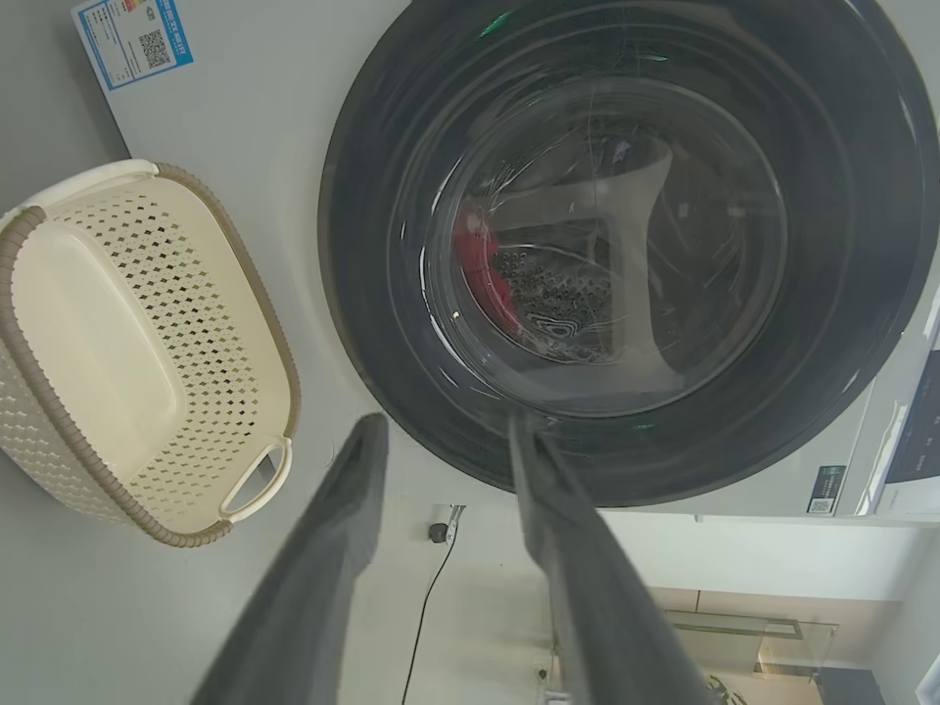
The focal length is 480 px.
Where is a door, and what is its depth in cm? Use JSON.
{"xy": [851, 293], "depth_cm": 32.7}
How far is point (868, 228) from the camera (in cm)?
31.4
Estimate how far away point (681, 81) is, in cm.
32.1
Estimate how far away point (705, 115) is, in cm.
33.1
